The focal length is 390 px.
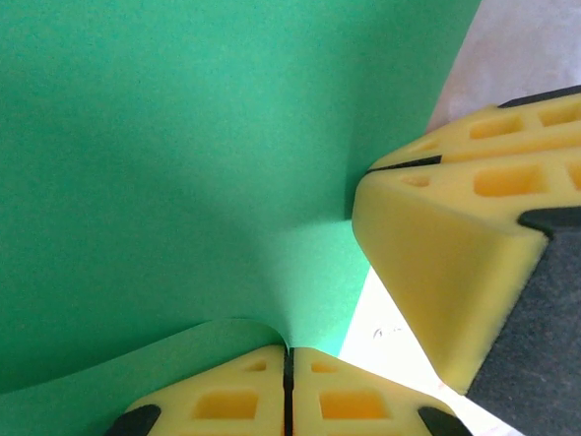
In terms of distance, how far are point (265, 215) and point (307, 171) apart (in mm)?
12

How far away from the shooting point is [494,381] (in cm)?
6.2

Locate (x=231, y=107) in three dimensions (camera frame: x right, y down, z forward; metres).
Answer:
(-0.010, -0.018, 0.063)

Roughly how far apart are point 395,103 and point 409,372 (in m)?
0.097

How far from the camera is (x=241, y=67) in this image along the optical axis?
0.203 feet

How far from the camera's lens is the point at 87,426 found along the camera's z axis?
0.208 ft

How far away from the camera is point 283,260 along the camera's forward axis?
8.2 cm

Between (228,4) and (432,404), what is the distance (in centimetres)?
7.1

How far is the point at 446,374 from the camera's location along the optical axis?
0.216ft

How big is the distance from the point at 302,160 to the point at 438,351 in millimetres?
42

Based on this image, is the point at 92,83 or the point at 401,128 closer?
the point at 92,83

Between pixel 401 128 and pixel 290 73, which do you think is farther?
pixel 401 128

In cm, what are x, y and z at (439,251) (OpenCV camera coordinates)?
(2.4, 0.5, 6.2)

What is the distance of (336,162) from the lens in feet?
0.264

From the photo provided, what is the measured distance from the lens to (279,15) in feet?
0.205

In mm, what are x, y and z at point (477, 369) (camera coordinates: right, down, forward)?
(30, 25, 62)

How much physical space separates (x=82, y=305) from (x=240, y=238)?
0.094ft

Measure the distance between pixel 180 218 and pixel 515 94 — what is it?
0.101 meters

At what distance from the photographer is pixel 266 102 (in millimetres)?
67

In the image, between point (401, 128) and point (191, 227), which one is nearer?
point (191, 227)

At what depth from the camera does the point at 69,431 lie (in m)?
0.062
